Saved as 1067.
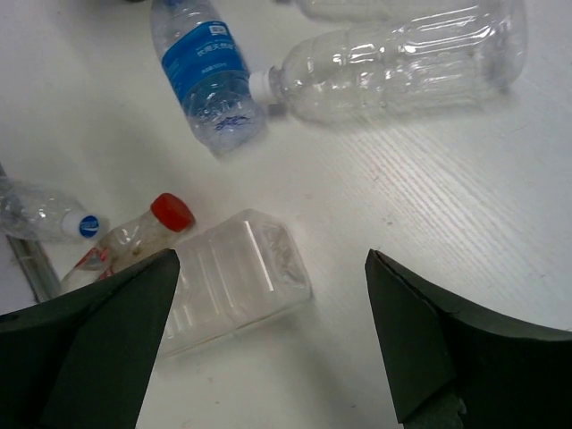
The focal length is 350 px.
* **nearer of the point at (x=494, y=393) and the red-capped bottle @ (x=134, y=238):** The point at (x=494, y=393).
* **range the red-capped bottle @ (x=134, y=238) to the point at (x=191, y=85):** 15.8 cm.
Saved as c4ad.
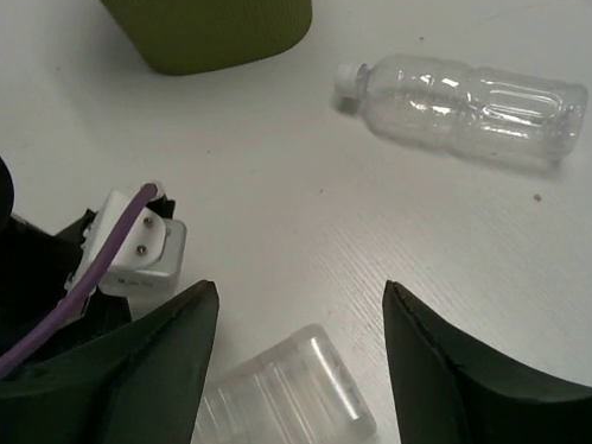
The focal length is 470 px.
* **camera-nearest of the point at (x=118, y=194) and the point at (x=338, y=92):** The point at (x=118, y=194).
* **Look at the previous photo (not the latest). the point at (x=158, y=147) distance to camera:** 39.3 cm.
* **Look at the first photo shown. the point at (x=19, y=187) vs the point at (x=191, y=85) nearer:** The point at (x=191, y=85).
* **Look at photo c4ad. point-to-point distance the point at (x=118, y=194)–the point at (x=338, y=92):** 25.0 cm.
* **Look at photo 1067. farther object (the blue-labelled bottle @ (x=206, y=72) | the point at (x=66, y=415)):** The blue-labelled bottle @ (x=206, y=72).
